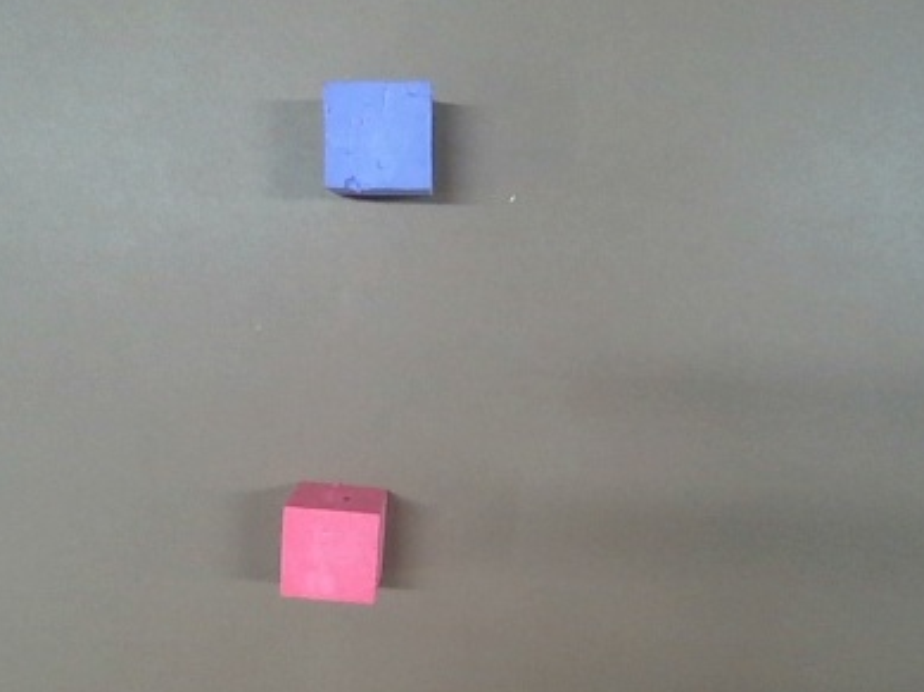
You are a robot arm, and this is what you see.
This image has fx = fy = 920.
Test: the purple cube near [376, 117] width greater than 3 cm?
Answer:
yes
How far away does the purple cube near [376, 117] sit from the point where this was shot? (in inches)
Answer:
20.6 in
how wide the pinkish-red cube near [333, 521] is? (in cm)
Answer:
6.0 cm
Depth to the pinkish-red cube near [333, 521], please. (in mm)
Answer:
570 mm
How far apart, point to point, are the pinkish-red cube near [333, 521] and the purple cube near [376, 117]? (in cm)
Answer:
24.0 cm
